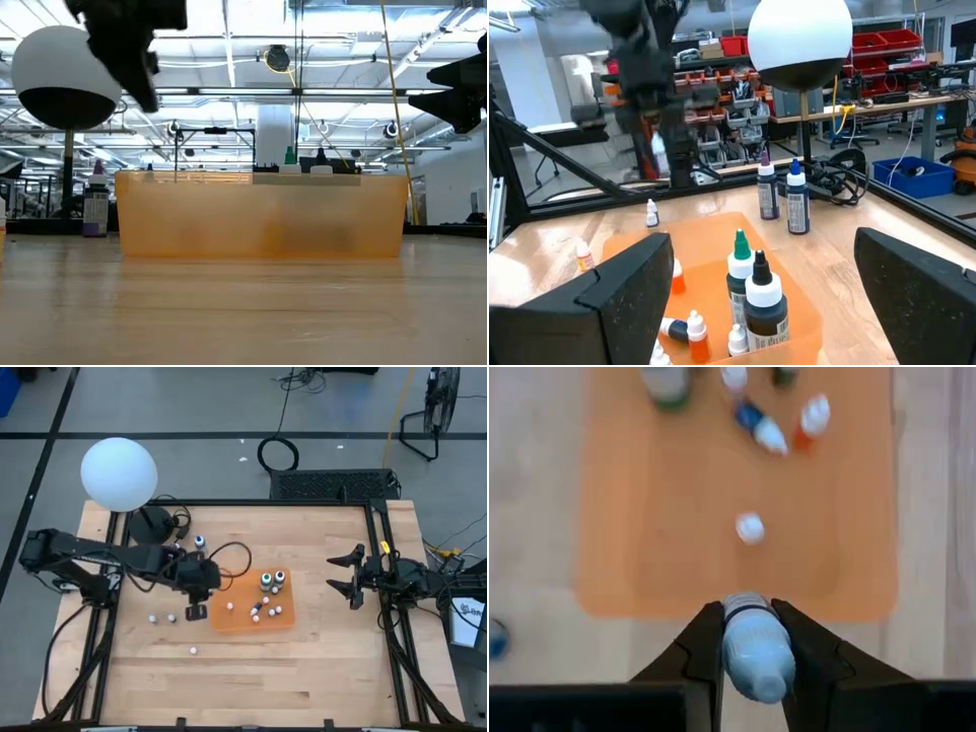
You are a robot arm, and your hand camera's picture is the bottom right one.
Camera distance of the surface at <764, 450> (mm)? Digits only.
260
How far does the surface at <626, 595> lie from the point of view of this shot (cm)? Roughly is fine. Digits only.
25
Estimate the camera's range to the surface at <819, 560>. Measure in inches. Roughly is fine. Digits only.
10
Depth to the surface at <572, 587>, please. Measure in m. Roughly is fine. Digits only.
0.24
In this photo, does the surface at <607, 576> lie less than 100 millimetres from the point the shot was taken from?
No.
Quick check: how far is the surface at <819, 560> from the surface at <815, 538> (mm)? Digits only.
16
